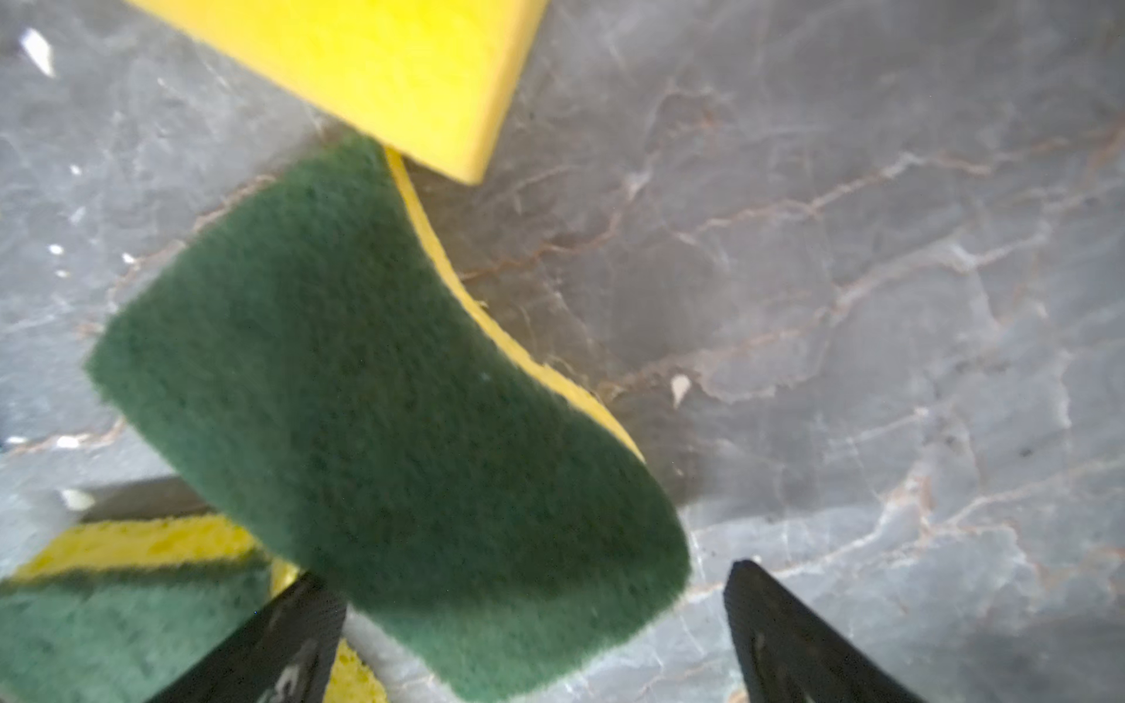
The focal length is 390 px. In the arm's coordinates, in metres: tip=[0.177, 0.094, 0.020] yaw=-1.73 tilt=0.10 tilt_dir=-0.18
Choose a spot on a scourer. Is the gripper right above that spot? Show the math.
Scourer: pixel (537, 516)
Going straight down, the gripper lands at: (533, 576)
Error right in the image: about 0.000 m
Error up in the image: about 0.022 m
Image right, in the arm's axes = (cos(yaw), sin(yaw)) = (cos(-1.73), sin(-1.73)) = (-0.159, -0.987)
Image up, in the arm's axes = (-sin(yaw), cos(yaw)) = (0.987, -0.159)
Move = error right * image right + error up * image up = 0.000 * (-0.159, -0.987) + 0.022 * (0.987, -0.159) = (0.022, -0.003) m
Goal = tip + move = (0.177, 0.094) + (0.022, -0.003) = (0.199, 0.091) m
Distance to move = sqrt(0.022^2 + (-0.003)^2) = 0.022 m
Lined up (within 0.02 m)? 0.022 >= 0.02, so no
